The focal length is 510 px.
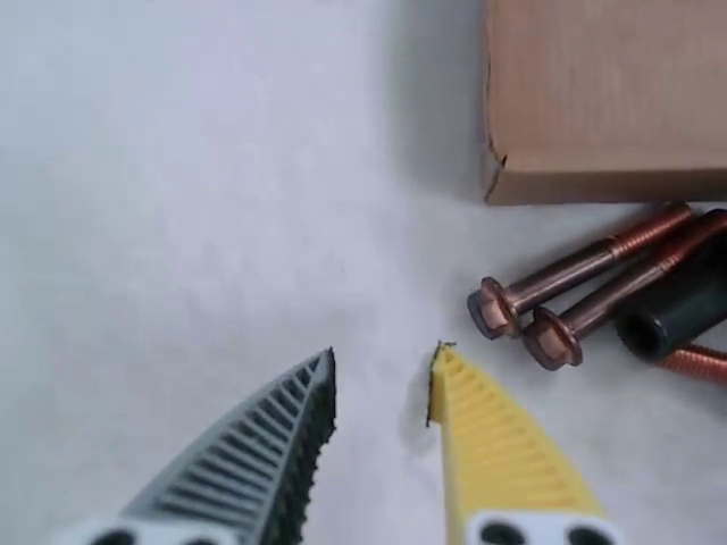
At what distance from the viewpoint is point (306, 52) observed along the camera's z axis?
0.181m

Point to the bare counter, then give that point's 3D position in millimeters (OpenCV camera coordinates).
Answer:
[170, 170], at (-67, -36, 179)

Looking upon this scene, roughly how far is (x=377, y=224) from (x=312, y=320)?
1.53 inches

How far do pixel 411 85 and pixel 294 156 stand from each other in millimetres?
47

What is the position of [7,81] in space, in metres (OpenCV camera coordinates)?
(-0.131, -0.071, 0.187)

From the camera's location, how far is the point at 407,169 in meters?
0.174

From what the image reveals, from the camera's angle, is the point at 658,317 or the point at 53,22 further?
the point at 53,22

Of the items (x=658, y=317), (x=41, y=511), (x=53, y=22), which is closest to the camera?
(x=658, y=317)

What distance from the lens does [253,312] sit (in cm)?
17.1

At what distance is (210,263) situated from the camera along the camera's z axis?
174mm

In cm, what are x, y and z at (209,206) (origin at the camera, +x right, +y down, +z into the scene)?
(-5.3, -2.4, 17.7)

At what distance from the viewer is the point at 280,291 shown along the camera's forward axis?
171 millimetres

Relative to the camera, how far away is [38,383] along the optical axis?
173mm

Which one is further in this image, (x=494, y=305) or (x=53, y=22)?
(x=53, y=22)

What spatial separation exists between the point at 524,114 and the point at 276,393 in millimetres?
125

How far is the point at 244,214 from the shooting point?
0.175 metres

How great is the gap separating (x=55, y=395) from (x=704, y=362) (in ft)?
0.666

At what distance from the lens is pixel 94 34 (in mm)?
187
